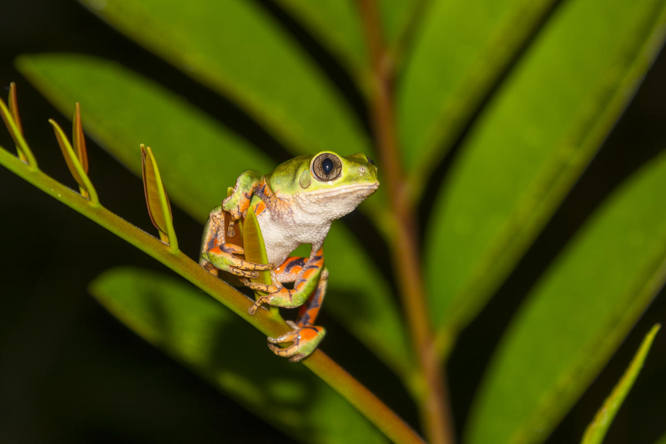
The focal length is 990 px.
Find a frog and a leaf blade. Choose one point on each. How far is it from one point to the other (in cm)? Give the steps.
Frog: at (287, 229), depth ≈ 18.8 cm
Leaf blade: at (209, 174), depth ≈ 22.2 cm
Gap across the image ≈ 2.3 cm
Depth gap = 22.2 − 18.8 = 3.4 cm
Total distance = √(gap across the image² + depth gap²) = √(2.3² + 3.4²) = 4.1 cm
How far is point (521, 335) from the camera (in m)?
0.225
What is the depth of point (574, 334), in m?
0.217
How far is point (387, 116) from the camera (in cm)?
23.3
